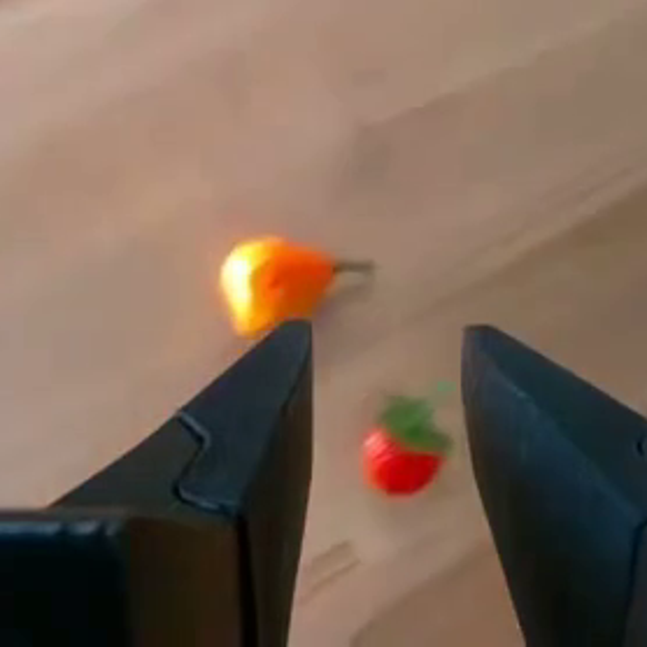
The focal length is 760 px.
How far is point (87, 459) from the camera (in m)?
0.243
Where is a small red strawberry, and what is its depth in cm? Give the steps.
Location: (408, 445)
Opposite edges: (380, 491), (431, 405)
Size in the image = √((431 - 380)² + (491 - 405)²) = 100 px
Real size ≈ 3.5 cm
Distance = focal length × real size / size in the image = 760 × 3.5 / 100 = 26.6 cm
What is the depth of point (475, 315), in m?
0.270
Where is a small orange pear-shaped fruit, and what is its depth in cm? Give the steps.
Location: (278, 273)
Opposite edges: (223, 298), (332, 258)
Size in the image = √((332 - 223)² + (298 - 258)²) = 116 px
Real size ≈ 3.7 cm
Distance = focal length × real size / size in the image = 760 × 3.7 / 116 = 24.2 cm
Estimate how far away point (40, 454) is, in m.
0.240
